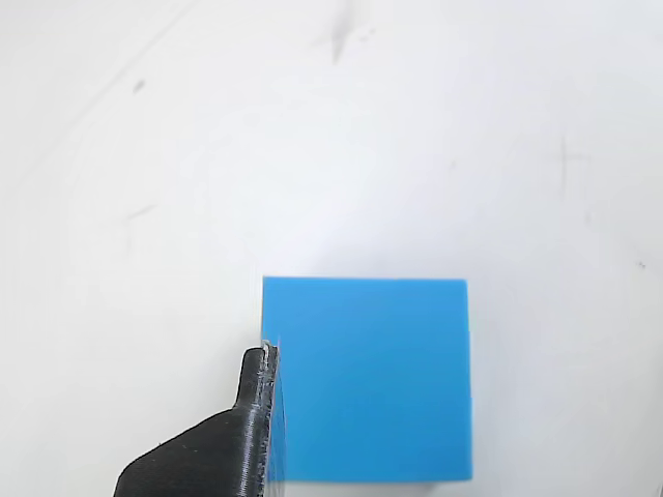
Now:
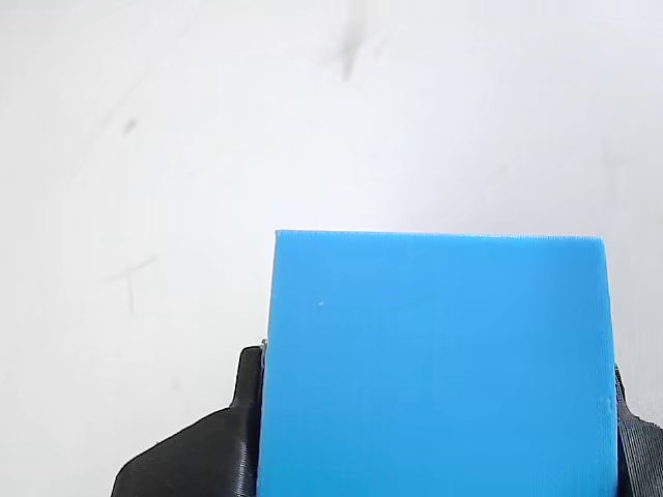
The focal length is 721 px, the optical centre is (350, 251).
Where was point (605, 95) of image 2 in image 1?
[583, 116]
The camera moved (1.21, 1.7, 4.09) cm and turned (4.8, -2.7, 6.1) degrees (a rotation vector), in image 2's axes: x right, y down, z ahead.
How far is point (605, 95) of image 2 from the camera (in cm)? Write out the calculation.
Match in image 1: (583, 116)
Lens distortion: too large to triangulate
Depth ≈ 29.3 cm
